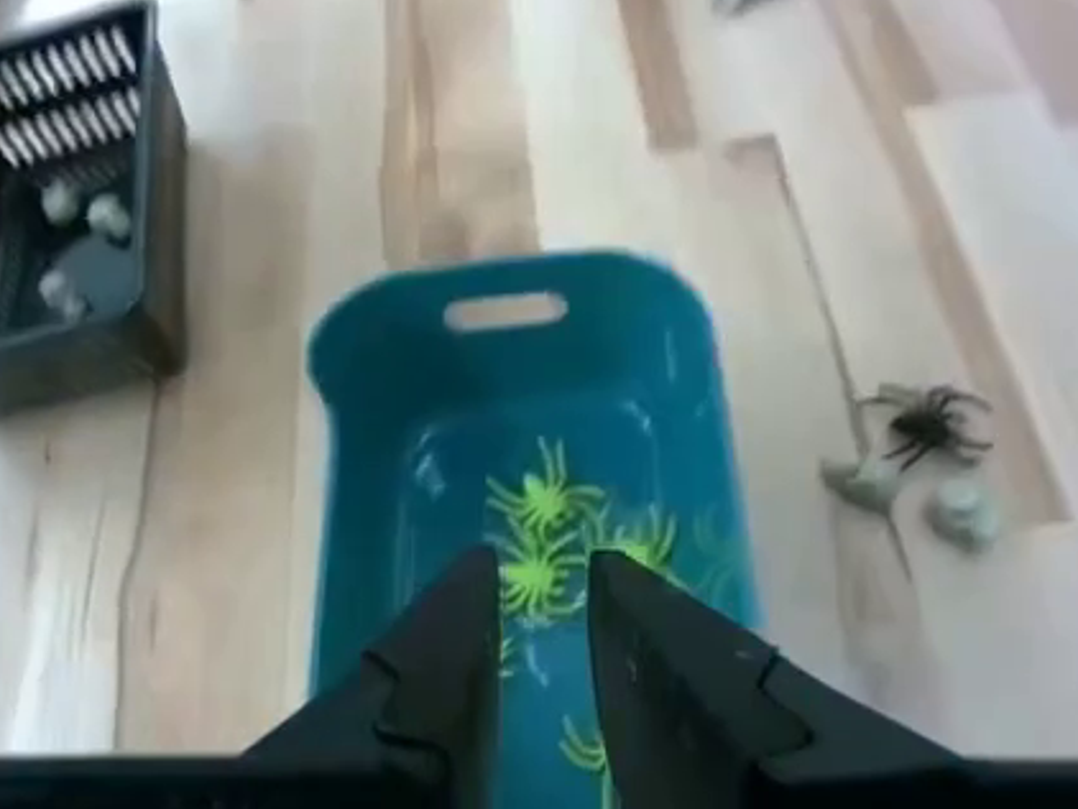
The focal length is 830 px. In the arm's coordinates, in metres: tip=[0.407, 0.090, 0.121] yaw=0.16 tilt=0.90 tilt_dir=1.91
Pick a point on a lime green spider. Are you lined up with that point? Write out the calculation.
Lime green spider: at (555, 501)
Going straight down, the gripper lands at: (614, 749)
Gap right in the picture ≈ -0.010 m
Gap up in the picture ≈ 0.066 m
Picture right, in the arm's axes = (cos(yaw), sin(yaw)) = (cos(0.16), sin(0.16)) = (0.987, 0.159)
Picture up, in the arm's axes = (-sin(yaw), cos(yaw)) = (-0.159, 0.987)
Move = gap right × picture right + gap up × picture up = -0.010 × (0.987, 0.159) + 0.066 × (-0.159, 0.987) = (-0.020, 0.064) m
Goal = tip + move = (0.407, 0.090) + (-0.020, 0.064) = (0.387, 0.154) m
Distance to move = √((-0.020)² + 0.064²) = 0.067 m
Lined up (within 0.02 m)? 0.067 ≥ 0.02, so no
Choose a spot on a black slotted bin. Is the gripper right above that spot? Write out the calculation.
Black slotted bin: at (29, 113)
Going straight down, the gripper lands at: (614, 749)
Gap right in the picture ≈ -0.214 m
Gap up in the picture ≈ 0.250 m
Picture right, in the arm's axes = (cos(yaw), sin(yaw)) = (cos(0.16), sin(0.16)) = (0.987, 0.159)
Picture up, in the arm's axes = (-sin(yaw), cos(yaw)) = (-0.159, 0.987)
Move = gap right × picture right + gap up × picture up = -0.214 × (0.987, 0.159) + 0.250 × (-0.159, 0.987) = (-0.251, 0.213) m
Goal = tip + move = (0.407, 0.090) + (-0.251, 0.213) = (0.156, 0.303) m
Distance to move = √((-0.251)² + 0.213²) = 0.329 m
Lined up (within 0.02 m)? 0.329 ≥ 0.02, so no
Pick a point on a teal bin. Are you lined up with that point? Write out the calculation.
Teal bin: at (517, 378)
Going straight down, the gripper lands at: (614, 749)
Gap right in the picture ≈ -0.018 m
Gap up in the picture ≈ 0.102 m
Picture right, in the arm's axes = (cos(yaw), sin(yaw)) = (cos(0.16), sin(0.16)) = (0.987, 0.159)
Picture up, in the arm's axes = (-sin(yaw), cos(yaw)) = (-0.159, 0.987)
Move = gap right × picture right + gap up × picture up = -0.018 × (0.987, 0.159) + 0.102 × (-0.159, 0.987) = (-0.034, 0.098) m
Goal = tip + move = (0.407, 0.090) + (-0.034, 0.098) = (0.373, 0.188) m
Distance to move = √((-0.034)² + 0.098²) = 0.104 m
Lined up (within 0.02 m)? 0.104 ≥ 0.02, so no
